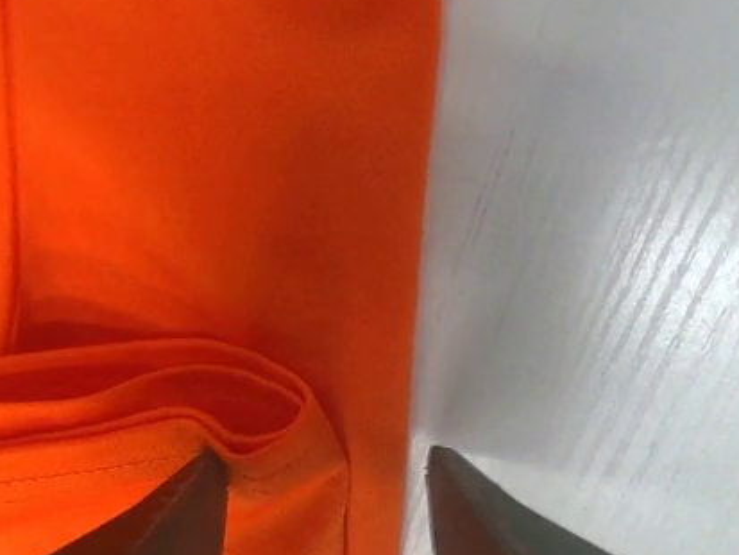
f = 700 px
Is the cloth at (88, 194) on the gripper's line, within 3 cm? Nope
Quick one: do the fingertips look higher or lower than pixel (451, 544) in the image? Higher
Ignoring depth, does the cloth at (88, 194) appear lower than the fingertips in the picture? Nope
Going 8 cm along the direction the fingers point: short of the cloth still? Nope
